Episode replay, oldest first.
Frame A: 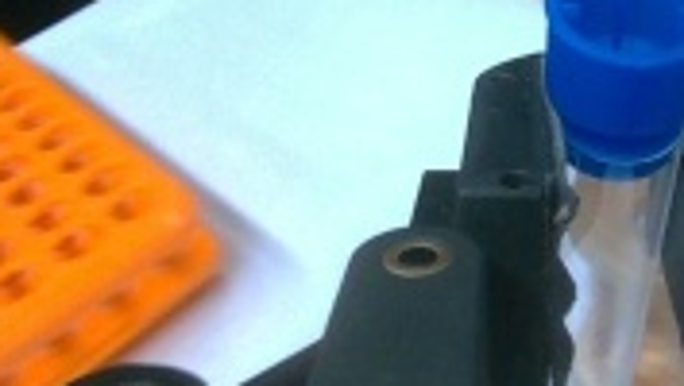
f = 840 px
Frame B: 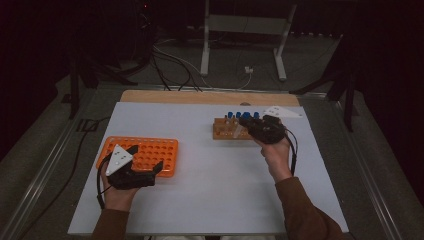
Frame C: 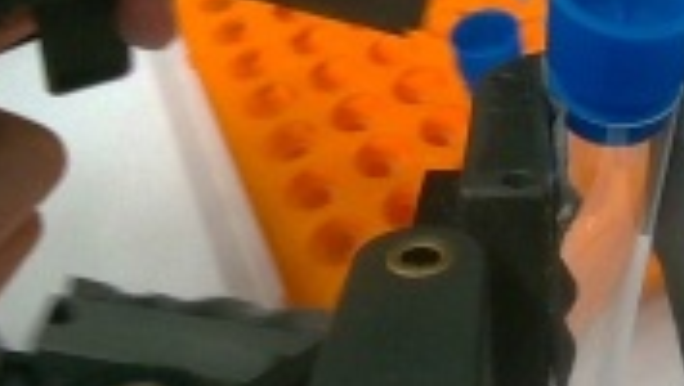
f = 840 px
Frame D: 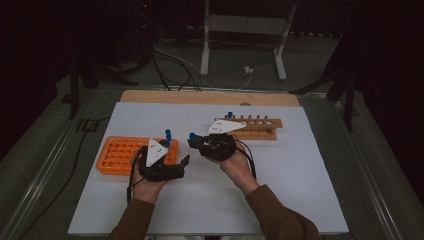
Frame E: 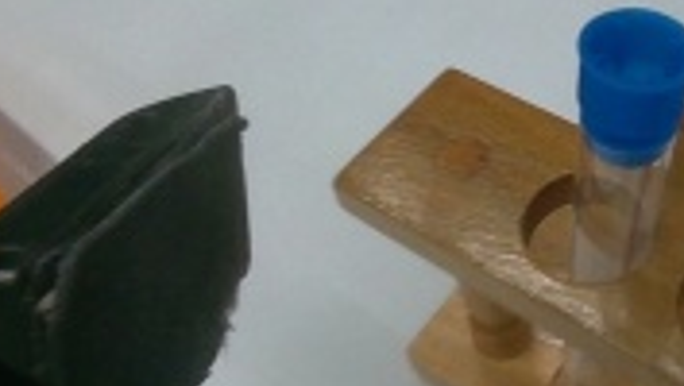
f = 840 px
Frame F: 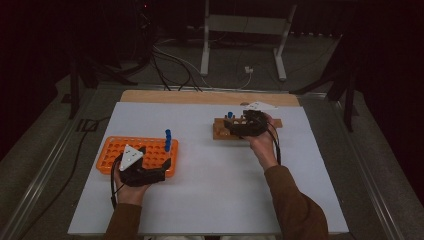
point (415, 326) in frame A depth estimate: 0.062 m
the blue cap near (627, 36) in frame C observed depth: 0.064 m
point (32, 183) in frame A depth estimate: 0.362 m
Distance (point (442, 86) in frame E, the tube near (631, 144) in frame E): 0.060 m
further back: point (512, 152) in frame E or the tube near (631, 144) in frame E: point (512, 152) in frame E
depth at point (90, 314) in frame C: 0.100 m
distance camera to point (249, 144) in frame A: 0.421 m
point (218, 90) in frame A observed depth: 0.461 m
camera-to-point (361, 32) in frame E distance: 0.313 m
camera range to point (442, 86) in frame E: 0.166 m
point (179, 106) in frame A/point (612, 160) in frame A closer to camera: point (612, 160) in frame A
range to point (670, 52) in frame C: 0.065 m
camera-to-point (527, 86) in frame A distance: 0.087 m
